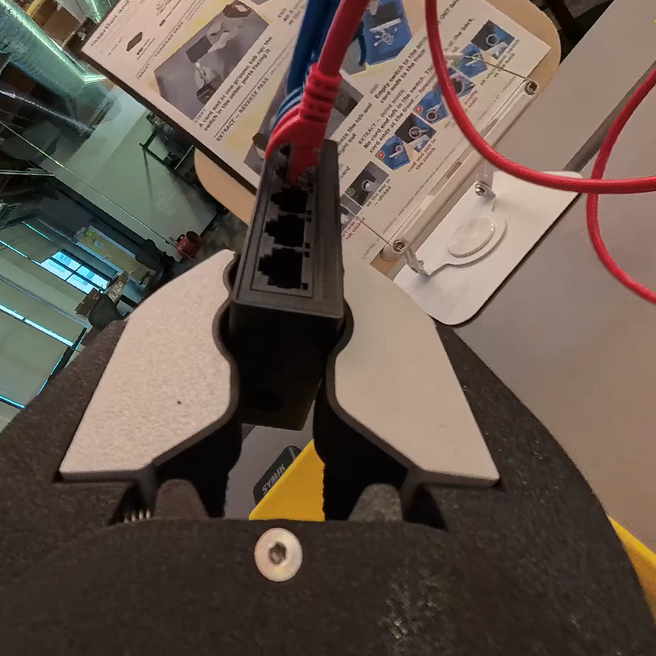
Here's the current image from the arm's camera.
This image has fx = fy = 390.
direct distance the printed instruction board located at (236,34)–the black rectangular plastic ethernet switch located at (289,267) (cm): 39.7
the grey table located at (626,318) z-depth (cm): 35.2
the printed instruction board located at (236,34) range from camera (cm): 35.7
pixel (404,286) range from camera (cm): 57.2
